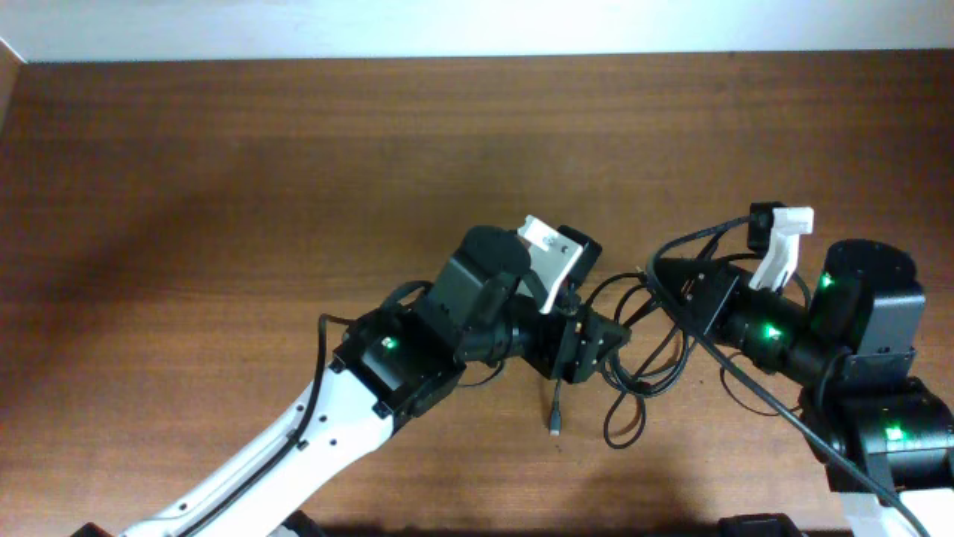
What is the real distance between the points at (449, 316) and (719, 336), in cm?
23.1
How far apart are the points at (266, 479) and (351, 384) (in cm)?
8.5
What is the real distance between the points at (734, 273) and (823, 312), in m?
0.076
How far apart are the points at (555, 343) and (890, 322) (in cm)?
25.5
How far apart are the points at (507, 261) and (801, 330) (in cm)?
23.9
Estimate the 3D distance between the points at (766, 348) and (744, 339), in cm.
2.0
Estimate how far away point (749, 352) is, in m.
0.562
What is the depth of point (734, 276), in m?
0.545
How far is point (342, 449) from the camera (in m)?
0.467
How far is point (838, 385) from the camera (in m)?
0.485
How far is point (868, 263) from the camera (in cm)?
47.4
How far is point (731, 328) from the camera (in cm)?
56.5
